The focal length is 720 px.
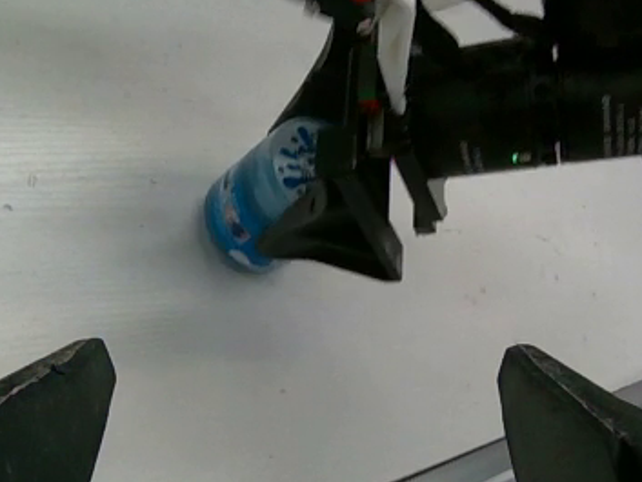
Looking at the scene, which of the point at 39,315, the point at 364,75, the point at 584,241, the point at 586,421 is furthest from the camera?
the point at 584,241

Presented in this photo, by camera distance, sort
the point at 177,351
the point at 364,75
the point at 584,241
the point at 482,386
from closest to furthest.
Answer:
the point at 364,75 → the point at 177,351 → the point at 482,386 → the point at 584,241

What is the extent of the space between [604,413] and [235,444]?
0.997 ft

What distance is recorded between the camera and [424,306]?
0.498 meters

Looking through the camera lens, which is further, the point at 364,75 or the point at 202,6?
the point at 202,6

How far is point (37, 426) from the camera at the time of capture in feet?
0.374

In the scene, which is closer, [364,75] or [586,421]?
[586,421]

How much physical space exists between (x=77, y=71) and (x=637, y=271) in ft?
1.779

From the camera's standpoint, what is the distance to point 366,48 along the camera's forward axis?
10.97 inches

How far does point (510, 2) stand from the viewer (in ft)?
2.361

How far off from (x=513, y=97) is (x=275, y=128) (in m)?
0.130

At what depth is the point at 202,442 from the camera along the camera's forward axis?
36.8 centimetres

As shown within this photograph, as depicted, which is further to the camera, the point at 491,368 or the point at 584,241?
the point at 584,241

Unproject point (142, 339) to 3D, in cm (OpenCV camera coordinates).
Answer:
(-9.2, 5.1, 36.8)

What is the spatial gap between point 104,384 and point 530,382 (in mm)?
86

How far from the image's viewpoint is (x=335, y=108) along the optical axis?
0.330 meters

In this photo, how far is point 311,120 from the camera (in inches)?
13.52

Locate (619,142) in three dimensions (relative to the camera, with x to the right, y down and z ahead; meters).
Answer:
(0.116, -0.038, 0.278)

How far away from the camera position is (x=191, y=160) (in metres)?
0.426

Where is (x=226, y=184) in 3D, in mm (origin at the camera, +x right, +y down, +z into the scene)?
(-50, -30, 385)

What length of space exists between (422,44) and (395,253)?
0.311 ft

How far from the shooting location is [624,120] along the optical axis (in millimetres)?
272

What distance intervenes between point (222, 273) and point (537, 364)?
302mm
